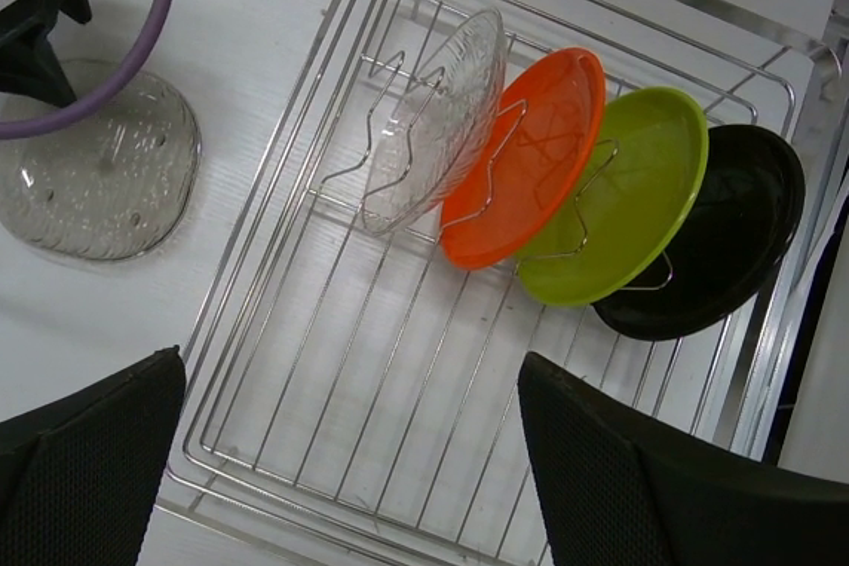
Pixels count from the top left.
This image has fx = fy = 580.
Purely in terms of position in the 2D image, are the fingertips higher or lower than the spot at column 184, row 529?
The fingertips are higher in the 2D image.
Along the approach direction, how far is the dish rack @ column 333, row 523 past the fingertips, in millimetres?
Moving straight along its axis, the tool tip reaches the level of the dish rack @ column 333, row 523 after 58 mm.
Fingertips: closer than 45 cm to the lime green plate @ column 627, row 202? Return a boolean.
true
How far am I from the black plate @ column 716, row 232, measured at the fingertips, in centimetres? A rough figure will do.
The black plate @ column 716, row 232 is located 29 cm from the end effector's fingertips.
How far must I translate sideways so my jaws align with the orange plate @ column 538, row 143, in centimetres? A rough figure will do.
The TCP must translate sideways to align with the orange plate @ column 538, row 143, by 10 cm to the right.
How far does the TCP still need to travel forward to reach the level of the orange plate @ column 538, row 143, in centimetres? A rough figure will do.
In the gripper's forward direction, the gap from the tips to the orange plate @ column 538, row 143 measures 22 cm.
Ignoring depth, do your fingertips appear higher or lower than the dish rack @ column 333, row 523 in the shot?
In the shot, the fingertips appear higher than the dish rack @ column 333, row 523.
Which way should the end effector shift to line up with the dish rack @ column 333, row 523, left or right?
Relative to my fingers, the dish rack @ column 333, row 523 is on my left.
